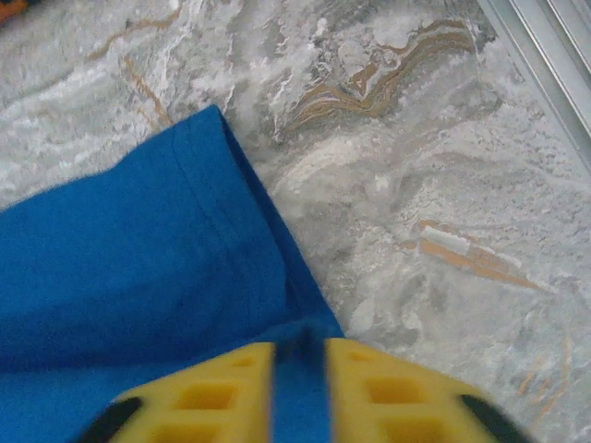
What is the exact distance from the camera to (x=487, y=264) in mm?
142

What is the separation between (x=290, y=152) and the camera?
0.147 m

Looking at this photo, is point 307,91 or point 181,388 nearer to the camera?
point 181,388

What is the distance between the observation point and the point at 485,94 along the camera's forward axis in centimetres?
14.4

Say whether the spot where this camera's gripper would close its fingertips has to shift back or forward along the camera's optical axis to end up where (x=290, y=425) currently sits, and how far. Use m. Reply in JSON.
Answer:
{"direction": "forward", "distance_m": 0.035}

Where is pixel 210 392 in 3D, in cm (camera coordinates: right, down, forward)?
(-1.8, 3.5, 7.3)

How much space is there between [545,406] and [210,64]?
0.631 feet

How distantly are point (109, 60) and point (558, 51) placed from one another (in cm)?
18.5

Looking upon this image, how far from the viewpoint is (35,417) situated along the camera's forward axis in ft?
0.441

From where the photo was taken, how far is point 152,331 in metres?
0.135

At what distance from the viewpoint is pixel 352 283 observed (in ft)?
0.474

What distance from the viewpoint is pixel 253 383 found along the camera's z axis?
6.9 cm

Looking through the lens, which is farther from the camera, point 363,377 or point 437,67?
point 437,67

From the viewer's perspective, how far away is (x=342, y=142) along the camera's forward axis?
14.6 cm

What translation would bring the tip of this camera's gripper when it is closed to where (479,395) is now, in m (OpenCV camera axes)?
(0.032, -0.004, -0.029)

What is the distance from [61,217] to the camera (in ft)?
0.455

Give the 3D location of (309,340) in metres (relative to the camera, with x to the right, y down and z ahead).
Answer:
(0.005, 0.044, 0.134)

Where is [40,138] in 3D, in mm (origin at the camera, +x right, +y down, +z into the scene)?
(-110, -36, 153)

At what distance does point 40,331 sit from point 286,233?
100 millimetres

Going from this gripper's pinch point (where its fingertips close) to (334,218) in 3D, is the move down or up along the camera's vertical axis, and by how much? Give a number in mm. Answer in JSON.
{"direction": "up", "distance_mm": 37}

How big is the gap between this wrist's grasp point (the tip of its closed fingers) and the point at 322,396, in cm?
4.7

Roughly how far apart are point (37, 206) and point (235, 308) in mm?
88

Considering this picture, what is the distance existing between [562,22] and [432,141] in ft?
0.235

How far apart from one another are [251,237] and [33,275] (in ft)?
0.277

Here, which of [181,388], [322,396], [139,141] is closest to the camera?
[181,388]

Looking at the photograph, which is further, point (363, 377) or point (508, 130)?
point (508, 130)

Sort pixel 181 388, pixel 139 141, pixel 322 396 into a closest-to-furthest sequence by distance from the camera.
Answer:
pixel 181 388
pixel 322 396
pixel 139 141
